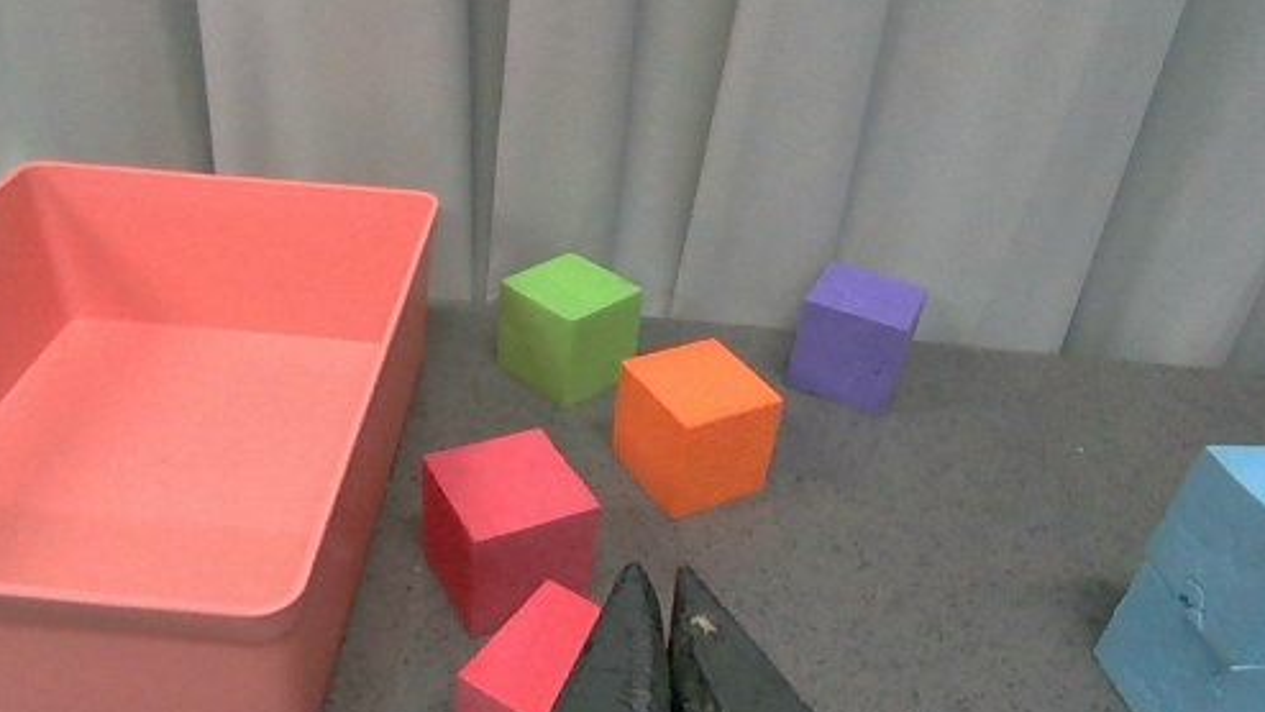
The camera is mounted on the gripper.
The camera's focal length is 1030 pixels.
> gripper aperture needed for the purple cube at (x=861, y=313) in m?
0.061 m
